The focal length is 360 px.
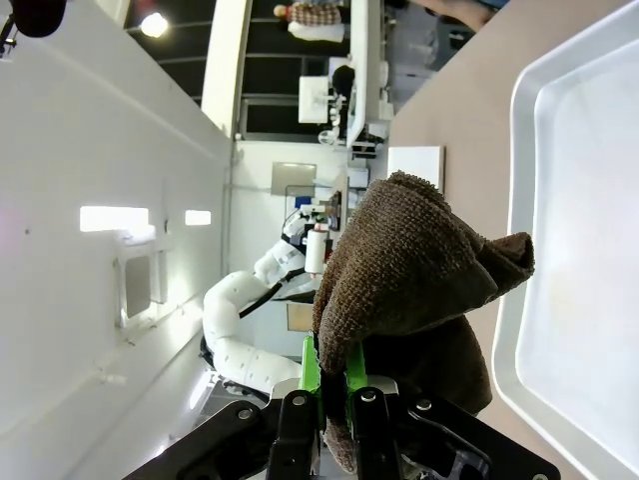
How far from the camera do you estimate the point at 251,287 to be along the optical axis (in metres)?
1.101

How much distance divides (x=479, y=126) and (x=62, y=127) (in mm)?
2209

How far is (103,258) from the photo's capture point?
7.539ft

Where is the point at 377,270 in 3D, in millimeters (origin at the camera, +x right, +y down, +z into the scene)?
(18, 7, 113)

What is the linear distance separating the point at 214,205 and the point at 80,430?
11.489 feet

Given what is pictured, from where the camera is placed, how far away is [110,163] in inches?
91.40

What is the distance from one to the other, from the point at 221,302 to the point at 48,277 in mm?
1438

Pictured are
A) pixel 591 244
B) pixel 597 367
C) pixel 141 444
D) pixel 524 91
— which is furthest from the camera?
pixel 141 444

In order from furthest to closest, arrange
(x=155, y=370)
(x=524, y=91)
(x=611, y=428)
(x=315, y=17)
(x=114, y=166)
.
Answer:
(x=315, y=17) > (x=155, y=370) > (x=114, y=166) > (x=524, y=91) > (x=611, y=428)

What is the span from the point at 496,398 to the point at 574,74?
1.253 ft

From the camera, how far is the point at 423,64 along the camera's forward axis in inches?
81.47

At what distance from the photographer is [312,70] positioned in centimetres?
513.7

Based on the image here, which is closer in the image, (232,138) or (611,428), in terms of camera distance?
(611,428)

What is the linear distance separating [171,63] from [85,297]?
420.0cm

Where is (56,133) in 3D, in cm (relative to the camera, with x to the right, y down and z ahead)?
(-153.2, -65.9, 166.2)

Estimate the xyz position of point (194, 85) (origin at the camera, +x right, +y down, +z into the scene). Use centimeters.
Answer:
(-186.9, -239.8, 486.5)

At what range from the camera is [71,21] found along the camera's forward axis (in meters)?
1.514

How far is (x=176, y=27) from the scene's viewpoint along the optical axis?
185.09 inches

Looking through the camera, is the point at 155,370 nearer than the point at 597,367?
No

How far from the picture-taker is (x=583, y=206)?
0.268m

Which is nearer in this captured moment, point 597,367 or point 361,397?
point 361,397

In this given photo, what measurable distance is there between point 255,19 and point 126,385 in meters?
5.346

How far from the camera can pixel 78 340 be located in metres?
1.958
